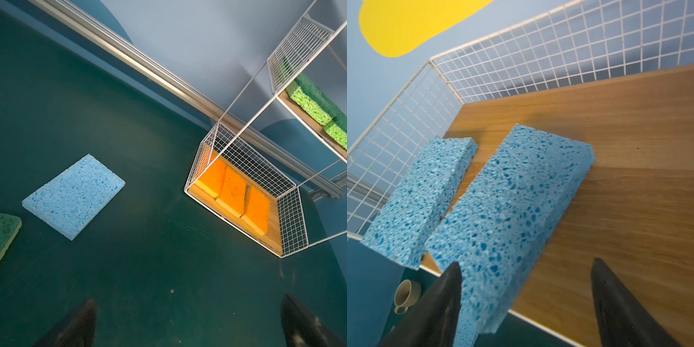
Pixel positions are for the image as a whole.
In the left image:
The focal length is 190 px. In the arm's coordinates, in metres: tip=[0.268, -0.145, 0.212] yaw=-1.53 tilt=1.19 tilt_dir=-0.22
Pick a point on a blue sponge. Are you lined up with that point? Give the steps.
Blue sponge: at (73, 195)
Spot straight below the gripper: (98, 320)
Error right in the image ≈ -0.071 m
Error up in the image ≈ 0.135 m
Image right, in the arm's axes = (cos(yaw), sin(yaw)) = (cos(-1.53), sin(-1.53)) = (0.041, -0.999)
Image up, in the arm's axes = (-sin(yaw), cos(yaw)) = (0.999, 0.041)
Move = error right × image right + error up × image up = -0.071 × (0.041, -0.999) + 0.135 × (0.999, 0.041) = (0.132, 0.076) m
Goal = tip + move = (0.268, -0.145) + (0.132, 0.076) = (0.400, -0.069) m
Distance to move = √(0.132² + 0.076²) = 0.152 m
Lined up (within 0.02 m)? 0.152 ≥ 0.02, so no
